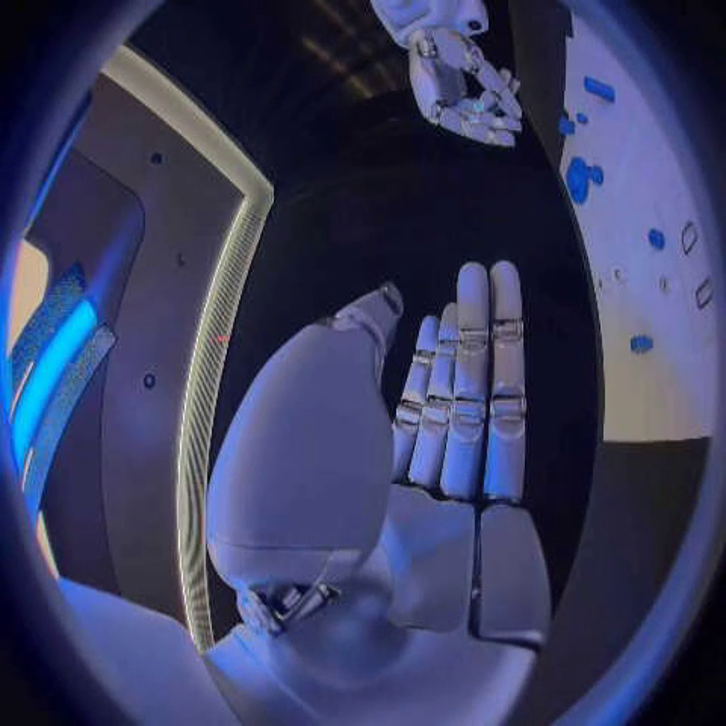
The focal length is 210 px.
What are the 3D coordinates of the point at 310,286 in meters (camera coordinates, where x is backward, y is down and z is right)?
(-0.914, -0.285, -0.259)

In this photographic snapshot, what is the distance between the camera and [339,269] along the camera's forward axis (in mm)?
850

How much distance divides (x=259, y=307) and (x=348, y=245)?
0.613 meters

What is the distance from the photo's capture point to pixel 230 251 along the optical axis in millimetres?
1152

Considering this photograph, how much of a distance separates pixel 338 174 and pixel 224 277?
90.4 centimetres

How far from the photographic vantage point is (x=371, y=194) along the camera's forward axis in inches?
33.30

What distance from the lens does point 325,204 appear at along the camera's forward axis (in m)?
0.983

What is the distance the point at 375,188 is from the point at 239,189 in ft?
3.624

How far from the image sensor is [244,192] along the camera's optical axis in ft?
3.831

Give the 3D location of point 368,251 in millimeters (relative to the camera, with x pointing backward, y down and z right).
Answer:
(-795, -365, 9)

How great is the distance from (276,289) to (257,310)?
0.161 m

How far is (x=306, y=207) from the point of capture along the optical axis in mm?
1067

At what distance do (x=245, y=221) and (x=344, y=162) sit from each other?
79.9 centimetres

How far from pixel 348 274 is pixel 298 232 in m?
0.493

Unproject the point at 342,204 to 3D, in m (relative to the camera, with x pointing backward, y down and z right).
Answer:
(-0.921, -0.643, -0.120)

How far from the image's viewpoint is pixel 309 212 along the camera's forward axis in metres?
1.040

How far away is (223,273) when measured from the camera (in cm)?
112.3

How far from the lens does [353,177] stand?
3.032 feet
